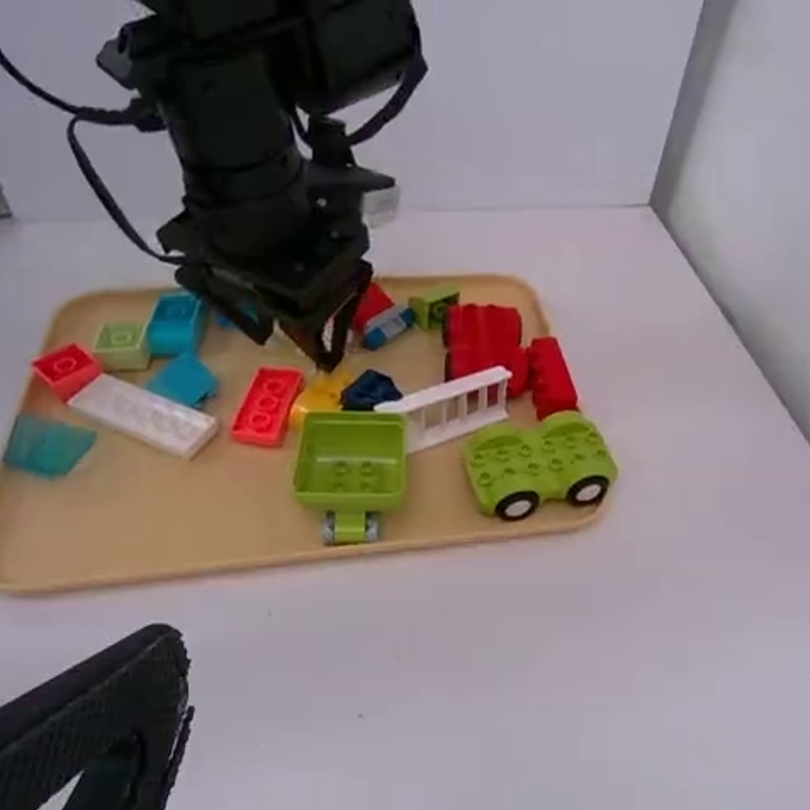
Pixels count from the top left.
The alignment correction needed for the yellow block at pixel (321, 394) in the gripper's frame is 12.8 centimeters left and 11.5 centimeters down.
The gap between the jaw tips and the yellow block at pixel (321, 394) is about 39.0 centimeters.
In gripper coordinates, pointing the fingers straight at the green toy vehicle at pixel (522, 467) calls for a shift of 1.0 centimeters right and 14.3 centimeters down.
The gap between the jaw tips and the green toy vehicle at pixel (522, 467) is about 33.1 centimeters.
